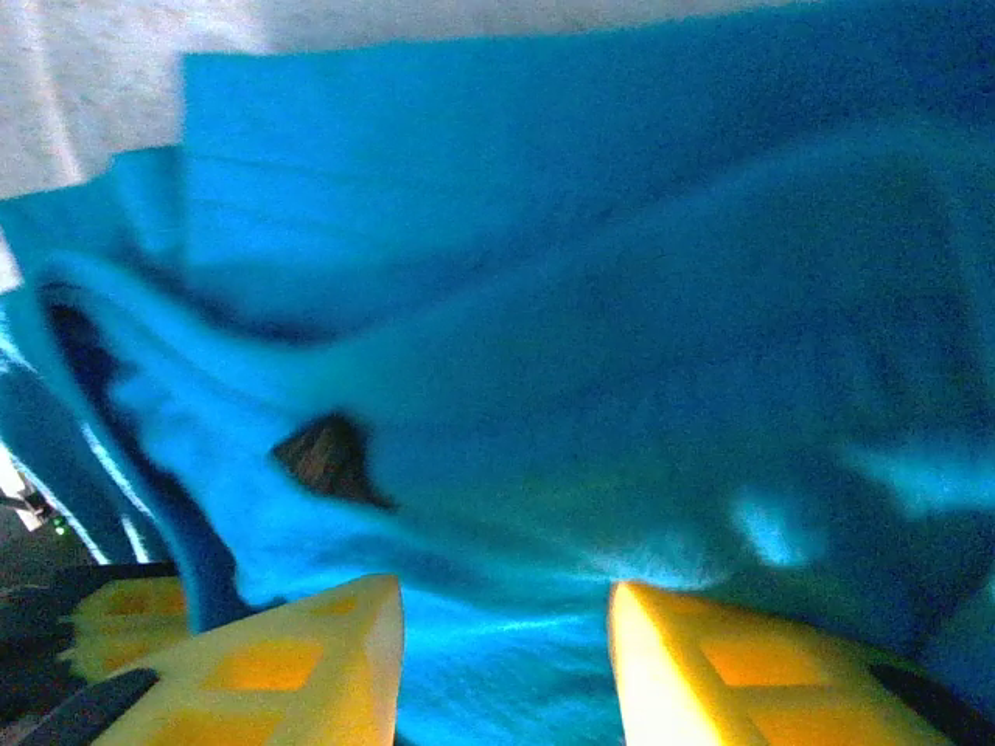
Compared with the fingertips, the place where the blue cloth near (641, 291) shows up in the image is higher.
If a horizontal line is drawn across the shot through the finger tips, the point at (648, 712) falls below it.
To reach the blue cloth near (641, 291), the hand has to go right.
